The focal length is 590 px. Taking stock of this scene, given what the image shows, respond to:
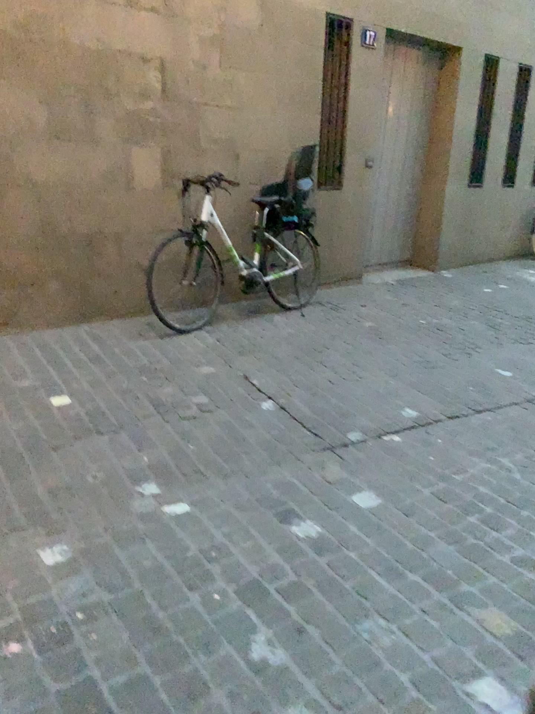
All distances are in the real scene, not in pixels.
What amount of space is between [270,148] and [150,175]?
1.20 meters

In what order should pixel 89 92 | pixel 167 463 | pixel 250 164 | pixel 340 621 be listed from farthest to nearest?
pixel 250 164 > pixel 89 92 > pixel 167 463 > pixel 340 621

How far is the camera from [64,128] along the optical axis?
3.73 metres

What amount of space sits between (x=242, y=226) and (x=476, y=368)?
2.14 m

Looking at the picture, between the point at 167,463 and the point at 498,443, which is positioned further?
the point at 498,443

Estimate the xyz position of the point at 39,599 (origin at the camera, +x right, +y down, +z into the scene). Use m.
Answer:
(-0.70, 0.77, 1.82)

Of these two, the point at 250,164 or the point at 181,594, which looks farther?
the point at 250,164

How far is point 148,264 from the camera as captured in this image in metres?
4.11

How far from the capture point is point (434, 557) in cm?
210

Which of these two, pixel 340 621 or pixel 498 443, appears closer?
pixel 340 621

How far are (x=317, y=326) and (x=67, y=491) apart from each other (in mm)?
2729

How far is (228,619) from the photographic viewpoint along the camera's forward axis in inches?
69.2

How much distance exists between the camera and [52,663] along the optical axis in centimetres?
159

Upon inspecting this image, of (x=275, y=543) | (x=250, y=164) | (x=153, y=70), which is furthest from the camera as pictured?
(x=250, y=164)

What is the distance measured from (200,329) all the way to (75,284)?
0.93 metres

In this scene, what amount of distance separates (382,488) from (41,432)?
159cm

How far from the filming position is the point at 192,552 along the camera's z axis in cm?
207

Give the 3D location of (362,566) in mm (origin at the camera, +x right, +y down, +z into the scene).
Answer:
(328, 742, 2031)

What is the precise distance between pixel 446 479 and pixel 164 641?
4.88ft

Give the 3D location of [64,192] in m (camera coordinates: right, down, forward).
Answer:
(-1.30, -1.01, 3.83)

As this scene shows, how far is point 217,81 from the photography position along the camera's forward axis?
4.41 meters

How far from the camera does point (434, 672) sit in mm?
1598

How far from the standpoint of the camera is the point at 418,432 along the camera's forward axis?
314 cm
